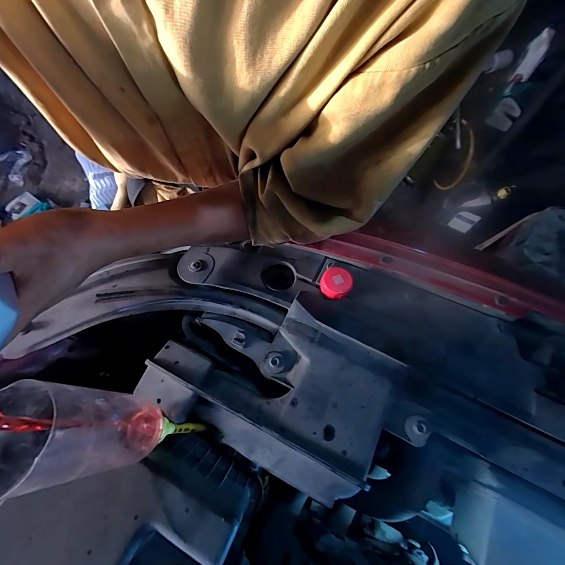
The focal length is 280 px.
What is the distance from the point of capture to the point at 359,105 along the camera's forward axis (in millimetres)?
175

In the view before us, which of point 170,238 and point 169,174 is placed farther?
point 169,174

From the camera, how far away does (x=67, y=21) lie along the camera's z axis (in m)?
0.175

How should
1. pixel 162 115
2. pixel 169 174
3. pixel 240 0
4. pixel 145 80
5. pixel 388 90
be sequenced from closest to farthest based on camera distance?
pixel 240 0 < pixel 388 90 < pixel 145 80 < pixel 162 115 < pixel 169 174

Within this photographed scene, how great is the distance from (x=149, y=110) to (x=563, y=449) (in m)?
0.530

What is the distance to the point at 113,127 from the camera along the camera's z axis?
24.4 cm

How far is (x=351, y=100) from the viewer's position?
0.176 metres

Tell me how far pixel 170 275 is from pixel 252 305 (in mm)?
115

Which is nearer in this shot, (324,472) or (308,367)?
(324,472)

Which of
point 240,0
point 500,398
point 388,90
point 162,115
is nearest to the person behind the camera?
point 240,0

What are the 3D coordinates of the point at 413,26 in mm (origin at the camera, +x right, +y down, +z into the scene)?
(64, -126, 142)

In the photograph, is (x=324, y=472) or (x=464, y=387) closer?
(x=324, y=472)

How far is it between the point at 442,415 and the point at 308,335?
170mm

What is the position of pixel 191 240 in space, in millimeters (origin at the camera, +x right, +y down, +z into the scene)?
(-85, -38, 261)

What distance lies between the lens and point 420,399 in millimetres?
308

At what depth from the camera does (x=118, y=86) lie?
0.700 feet

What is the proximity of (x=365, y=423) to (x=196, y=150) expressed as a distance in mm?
328

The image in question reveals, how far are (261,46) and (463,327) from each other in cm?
37.4

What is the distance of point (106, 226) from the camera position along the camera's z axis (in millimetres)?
208

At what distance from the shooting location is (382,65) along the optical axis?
0.516 feet

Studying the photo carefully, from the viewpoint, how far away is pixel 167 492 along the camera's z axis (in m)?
0.256

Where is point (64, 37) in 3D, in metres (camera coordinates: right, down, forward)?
(-0.139, -0.156, 0.181)

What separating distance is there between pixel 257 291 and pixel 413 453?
0.272 meters
